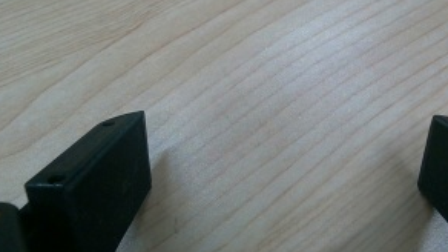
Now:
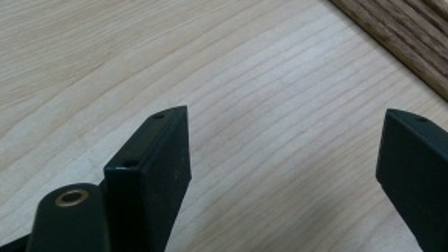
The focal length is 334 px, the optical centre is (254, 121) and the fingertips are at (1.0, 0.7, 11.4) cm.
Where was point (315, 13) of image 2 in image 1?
out of view
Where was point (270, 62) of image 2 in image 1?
[342, 24]
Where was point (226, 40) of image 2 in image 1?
out of view
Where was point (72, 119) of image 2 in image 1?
[108, 88]
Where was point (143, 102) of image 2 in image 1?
[191, 70]
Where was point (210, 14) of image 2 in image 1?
out of view
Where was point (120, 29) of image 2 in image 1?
out of view
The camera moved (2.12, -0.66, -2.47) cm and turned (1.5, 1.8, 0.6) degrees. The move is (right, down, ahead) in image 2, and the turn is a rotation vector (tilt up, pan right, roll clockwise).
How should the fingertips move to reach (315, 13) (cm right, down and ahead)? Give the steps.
In image 1: out of view, so can't triangulate
Estimated depth ≈ 16.5 cm
Right of the camera = (x − centre x) × depth ÷ focal length = (315 − 254) × 16.5 ÷ 334 = 3.0 cm
Down from the camera = (y − centre y) × depth ÷ focal length = (13 − 121) × 16.5 ÷ 334 = -5.3 cm
From the fingertips = (right, down, depth) − fingertips = (3.0, -5.3, 16.5) − (1.0, 0.7, 11.4) = (2.0, -6.0, 5.1) cm
Would closing now pinch that exact spot? no
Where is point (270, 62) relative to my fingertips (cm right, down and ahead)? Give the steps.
In image 1: (342, 24)
Lens distortion: small
Corrected for the turn = (342, 24) rotated by (-1.5, -1.8, -0.6) degrees = (329, 33)
Disparity in x = 329 − 270 = 59 px
Pixels from centre = 329 − 254 = 75 px
Depth = (focal length × move right − pixels from centre × move ahead) ÷ disparity = (334 × 2.12 − 75 × (-2.47)) ÷ 59 = (708.08 − (-185.25)) ÷ 59 = 893.33 ÷ 59 = 15.1 cm
Right of the camera = (x − centre x) × depth ÷ focal length = (270 − 254) × 15.1 ÷ 334 = 0.7 cm
Down from the camera = (y − centre y) × depth ÷ focal length = (62 − 121) × 15.1 ÷ 334 = -2.7 cm
From the fingertips = (right, down, depth) − fingertips = (0.7, -2.7, 15.1) − (1.0, 0.7, 11.4) = (-0.3, -3.4, 3.7) cm
Would closing now pinch that exact spot? no
